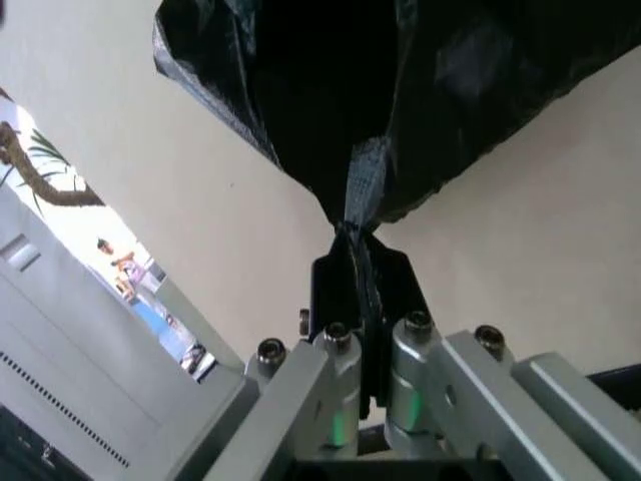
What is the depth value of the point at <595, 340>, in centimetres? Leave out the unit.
38.6
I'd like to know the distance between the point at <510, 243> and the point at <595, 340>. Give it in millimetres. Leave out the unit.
145
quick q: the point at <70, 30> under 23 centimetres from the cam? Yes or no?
no
